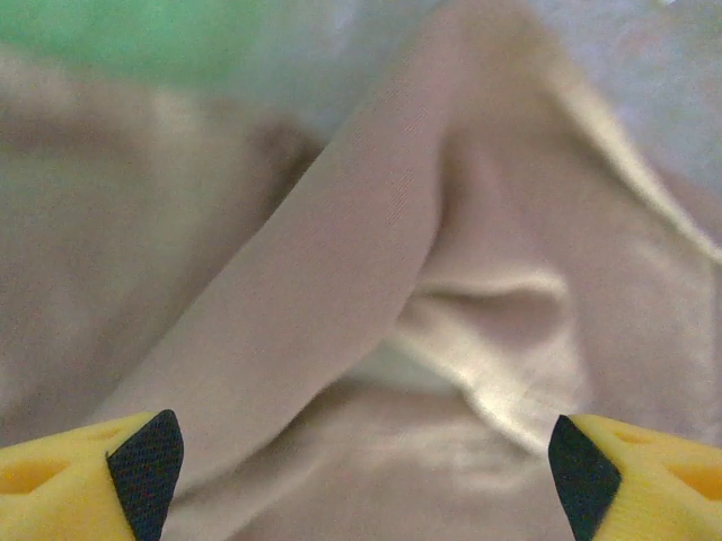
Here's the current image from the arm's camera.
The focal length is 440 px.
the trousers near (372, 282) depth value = 0.187 metres
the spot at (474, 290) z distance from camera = 0.221 metres
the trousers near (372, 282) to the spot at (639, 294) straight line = 0.190 metres
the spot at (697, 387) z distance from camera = 0.282 metres
